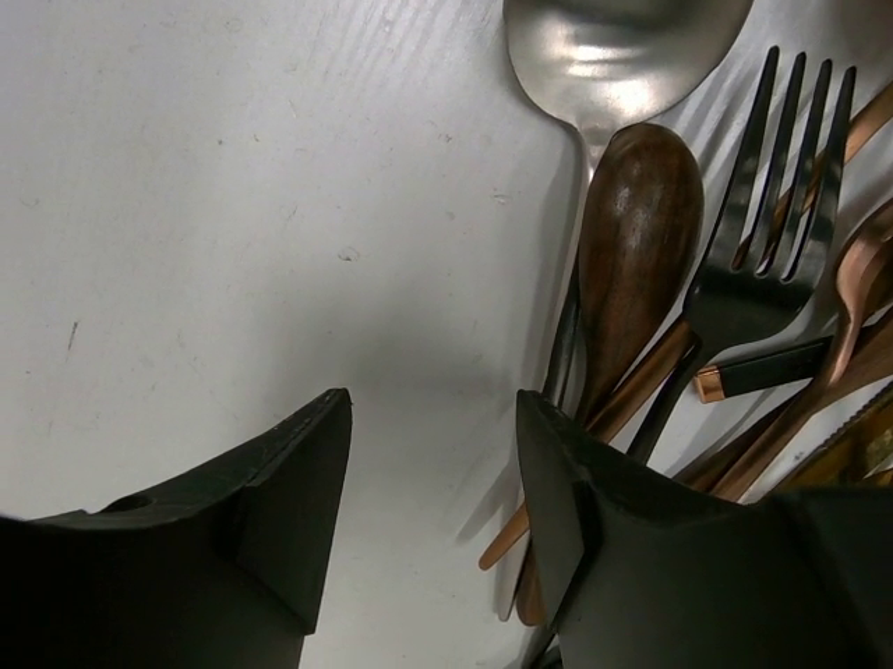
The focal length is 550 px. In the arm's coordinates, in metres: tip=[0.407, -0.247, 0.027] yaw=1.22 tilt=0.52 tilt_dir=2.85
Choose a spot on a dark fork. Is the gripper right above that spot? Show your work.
Dark fork: at (743, 298)
Going straight down, the gripper lands at: (431, 388)
Error right in the picture ≈ 0.073 m
Error up in the picture ≈ 0.033 m
Picture right, in the arm's axes = (cos(yaw), sin(yaw)) = (cos(1.22), sin(1.22)) = (0.344, 0.939)
Picture up, in the arm's axes = (-sin(yaw), cos(yaw)) = (-0.939, 0.344)
Move = error right * picture right + error up * picture up = 0.073 * (0.344, 0.939) + 0.033 * (-0.939, 0.344) = (-0.006, 0.080) m
New position = tip + move = (0.407, -0.247) + (-0.006, 0.080) = (0.401, -0.167) m
Distance to move = sqrt((-0.006)^2 + 0.080^2) = 0.080 m
Lined up (within 0.02 m)? 0.080 >= 0.02, so no
